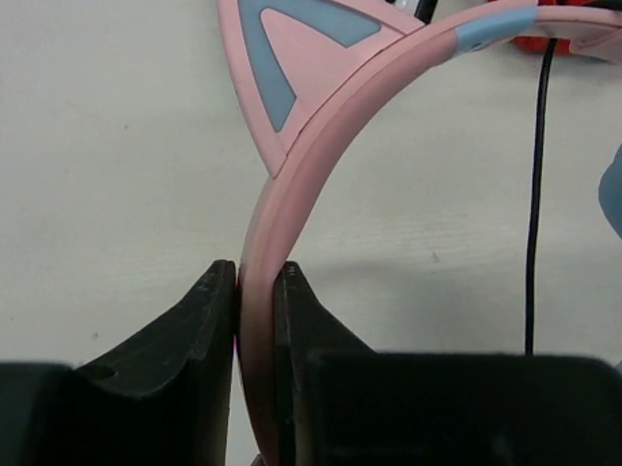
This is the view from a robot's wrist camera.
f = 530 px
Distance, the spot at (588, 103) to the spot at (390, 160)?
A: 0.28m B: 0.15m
B
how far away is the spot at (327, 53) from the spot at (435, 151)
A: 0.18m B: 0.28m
B
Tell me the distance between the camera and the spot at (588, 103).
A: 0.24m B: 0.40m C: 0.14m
B
